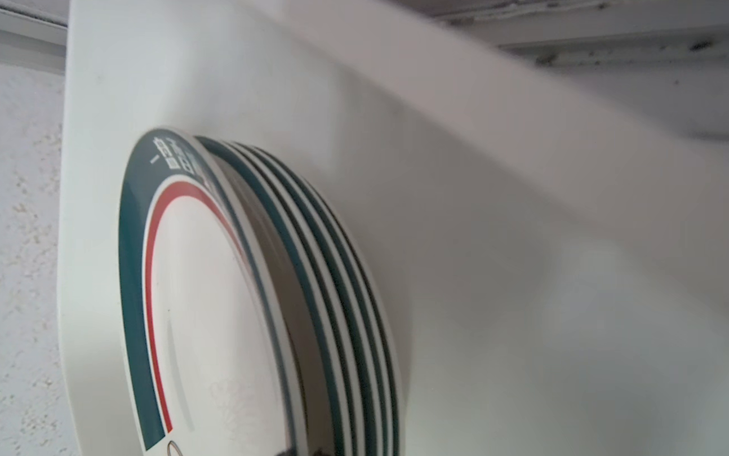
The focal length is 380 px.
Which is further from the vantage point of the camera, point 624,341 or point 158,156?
point 158,156

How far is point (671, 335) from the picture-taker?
0.290ft

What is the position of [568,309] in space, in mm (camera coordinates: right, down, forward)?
(49, 19, 101)

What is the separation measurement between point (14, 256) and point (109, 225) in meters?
0.199

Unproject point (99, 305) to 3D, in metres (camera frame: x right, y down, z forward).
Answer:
(-0.179, 0.049, 0.226)

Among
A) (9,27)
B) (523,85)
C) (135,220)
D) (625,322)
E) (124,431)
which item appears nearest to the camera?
(523,85)

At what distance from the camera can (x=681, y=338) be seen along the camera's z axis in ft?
0.287

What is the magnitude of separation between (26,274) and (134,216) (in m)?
0.256

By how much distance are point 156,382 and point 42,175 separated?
0.810 feet

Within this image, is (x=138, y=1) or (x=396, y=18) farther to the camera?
(x=138, y=1)

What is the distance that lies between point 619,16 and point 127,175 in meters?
0.200

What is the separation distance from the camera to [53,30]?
0.893 feet

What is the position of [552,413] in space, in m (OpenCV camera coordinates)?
(0.048, 0.045, 0.104)

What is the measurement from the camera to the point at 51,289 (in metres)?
0.331

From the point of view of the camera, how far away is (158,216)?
16.7cm

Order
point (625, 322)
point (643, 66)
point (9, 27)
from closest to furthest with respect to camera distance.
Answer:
point (625, 322), point (643, 66), point (9, 27)

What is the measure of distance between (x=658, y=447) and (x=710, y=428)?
0.010 m

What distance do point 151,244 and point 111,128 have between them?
6.3 centimetres

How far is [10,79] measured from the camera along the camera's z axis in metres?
0.285

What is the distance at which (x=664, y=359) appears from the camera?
0.090 metres

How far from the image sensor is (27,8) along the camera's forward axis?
9.86 inches

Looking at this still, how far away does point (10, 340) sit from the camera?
1.019ft

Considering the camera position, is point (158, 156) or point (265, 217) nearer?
point (265, 217)
